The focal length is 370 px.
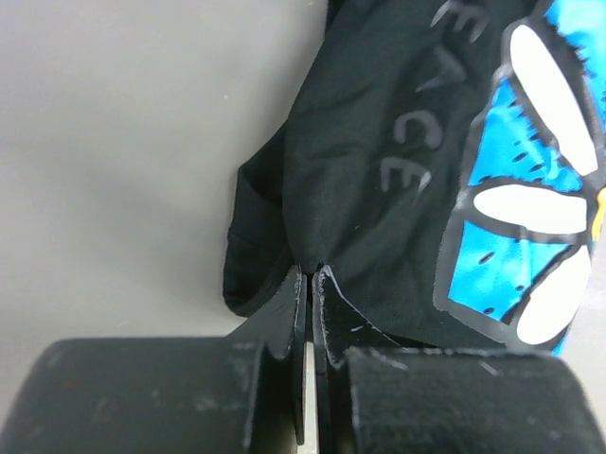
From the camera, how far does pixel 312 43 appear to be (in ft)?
0.740

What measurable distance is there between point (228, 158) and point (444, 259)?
0.425 feet

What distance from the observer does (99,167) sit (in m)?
0.194

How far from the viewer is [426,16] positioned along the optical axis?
19.9 cm

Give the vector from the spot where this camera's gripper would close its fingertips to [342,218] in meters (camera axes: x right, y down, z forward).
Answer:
(0.016, -0.023, 0.034)

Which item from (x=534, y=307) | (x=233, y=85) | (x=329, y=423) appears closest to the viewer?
(x=329, y=423)

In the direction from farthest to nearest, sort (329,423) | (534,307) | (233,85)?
(233,85) > (534,307) > (329,423)

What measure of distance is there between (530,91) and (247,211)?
0.540ft

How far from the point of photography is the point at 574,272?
0.191 metres

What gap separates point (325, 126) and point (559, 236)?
0.443 feet

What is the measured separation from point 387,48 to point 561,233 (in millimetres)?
135

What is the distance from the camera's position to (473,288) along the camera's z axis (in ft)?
0.604

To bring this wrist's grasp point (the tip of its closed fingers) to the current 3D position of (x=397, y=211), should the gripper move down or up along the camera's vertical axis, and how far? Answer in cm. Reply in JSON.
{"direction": "up", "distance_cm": 2.7}

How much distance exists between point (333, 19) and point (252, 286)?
0.169m

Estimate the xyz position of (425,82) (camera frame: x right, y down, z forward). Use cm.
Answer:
(6.2, -7.7, 19.5)

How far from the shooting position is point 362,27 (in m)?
0.204

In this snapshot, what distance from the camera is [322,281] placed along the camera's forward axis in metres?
0.124

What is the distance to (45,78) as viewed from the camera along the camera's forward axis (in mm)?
188

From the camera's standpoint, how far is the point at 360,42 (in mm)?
203

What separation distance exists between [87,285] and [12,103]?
9.9 centimetres

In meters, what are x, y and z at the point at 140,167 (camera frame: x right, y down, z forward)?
(-0.090, -0.032, 0.199)

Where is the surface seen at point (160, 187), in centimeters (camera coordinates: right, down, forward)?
(-8.1, -2.2, 20.1)

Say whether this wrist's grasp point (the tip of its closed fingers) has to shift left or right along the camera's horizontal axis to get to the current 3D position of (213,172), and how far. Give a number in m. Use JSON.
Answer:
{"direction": "left", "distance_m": 0.054}

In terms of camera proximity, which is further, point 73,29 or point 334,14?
point 334,14

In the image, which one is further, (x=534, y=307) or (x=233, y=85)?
(x=233, y=85)

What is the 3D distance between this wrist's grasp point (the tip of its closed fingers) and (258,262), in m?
0.059
